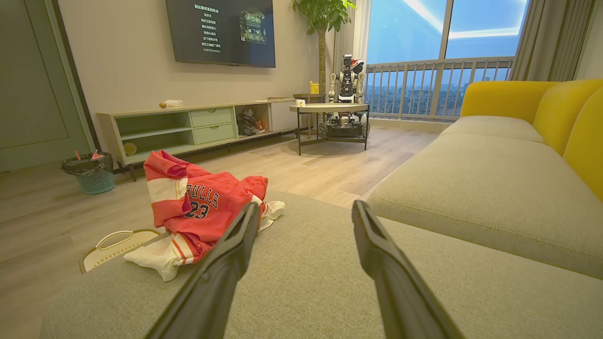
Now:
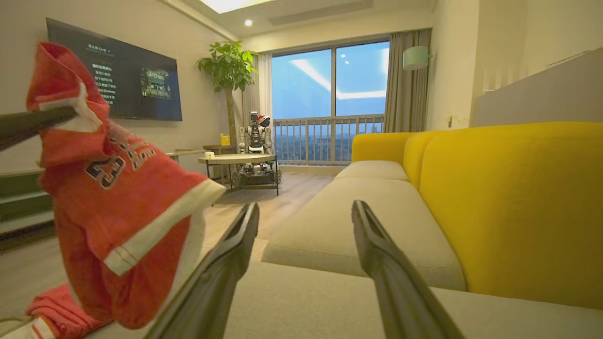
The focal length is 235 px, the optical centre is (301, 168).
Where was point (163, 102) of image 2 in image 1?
[259, 47]
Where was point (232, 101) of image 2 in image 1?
[324, 45]
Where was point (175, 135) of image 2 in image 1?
[268, 82]
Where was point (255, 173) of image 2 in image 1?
[342, 125]
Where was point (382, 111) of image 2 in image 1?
[512, 53]
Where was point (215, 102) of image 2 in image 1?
[307, 46]
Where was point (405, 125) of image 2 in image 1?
[543, 72]
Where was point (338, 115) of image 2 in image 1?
[448, 57]
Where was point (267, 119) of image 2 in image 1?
[360, 64]
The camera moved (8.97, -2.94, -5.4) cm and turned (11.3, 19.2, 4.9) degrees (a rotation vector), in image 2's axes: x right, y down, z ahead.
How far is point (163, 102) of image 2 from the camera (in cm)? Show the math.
Same point in image 1: (259, 47)
Lens distortion: small
Corrected for the turn = (259, 47) rotated by (-11.3, -19.2, -4.9) degrees = (167, 97)
Shift in y = 97 - 102 = -5 px, too small to triangulate
Depth ~ 251.6 cm
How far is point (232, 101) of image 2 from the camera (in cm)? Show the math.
Same point in image 1: (324, 45)
Lens distortion: small
Corrected for the turn = (324, 45) rotated by (-11.3, -19.2, -4.9) degrees = (237, 99)
Shift in x = 237 - 232 = 5 px, too small to triangulate
Depth ~ 342.8 cm
